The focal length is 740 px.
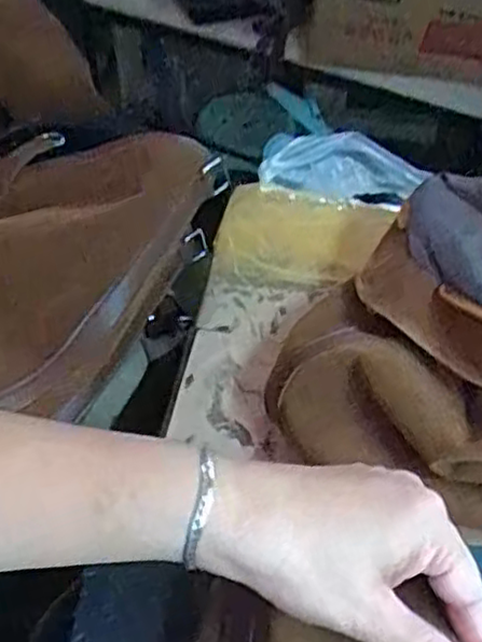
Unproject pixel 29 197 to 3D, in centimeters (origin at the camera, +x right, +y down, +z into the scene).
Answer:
(-15.4, -8.9, 54.2)

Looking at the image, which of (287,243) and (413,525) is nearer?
(413,525)

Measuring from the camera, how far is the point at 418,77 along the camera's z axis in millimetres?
1336

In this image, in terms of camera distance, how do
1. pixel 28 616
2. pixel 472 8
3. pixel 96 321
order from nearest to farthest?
pixel 96 321
pixel 28 616
pixel 472 8

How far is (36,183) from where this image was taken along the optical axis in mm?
541

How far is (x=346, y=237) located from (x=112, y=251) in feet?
0.64

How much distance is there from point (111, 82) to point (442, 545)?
1.67 meters

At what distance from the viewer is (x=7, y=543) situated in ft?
0.90

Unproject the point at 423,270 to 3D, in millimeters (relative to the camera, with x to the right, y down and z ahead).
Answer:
(117, -31, 486)

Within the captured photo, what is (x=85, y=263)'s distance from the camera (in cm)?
49.8

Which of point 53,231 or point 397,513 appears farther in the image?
point 53,231

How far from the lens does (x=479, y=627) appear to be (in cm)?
29.1

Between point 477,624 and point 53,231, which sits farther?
point 53,231

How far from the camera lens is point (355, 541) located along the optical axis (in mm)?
275

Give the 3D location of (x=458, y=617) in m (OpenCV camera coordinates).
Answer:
(0.087, 0.119, 0.292)

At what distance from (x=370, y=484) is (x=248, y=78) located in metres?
1.53

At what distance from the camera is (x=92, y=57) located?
1.68 m

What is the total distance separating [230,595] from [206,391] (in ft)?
0.55

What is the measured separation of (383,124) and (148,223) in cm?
164.5

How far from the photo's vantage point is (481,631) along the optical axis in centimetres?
29.2

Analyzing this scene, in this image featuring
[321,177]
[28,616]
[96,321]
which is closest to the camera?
[96,321]

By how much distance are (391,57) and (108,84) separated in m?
0.73

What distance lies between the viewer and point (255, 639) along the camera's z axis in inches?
12.88
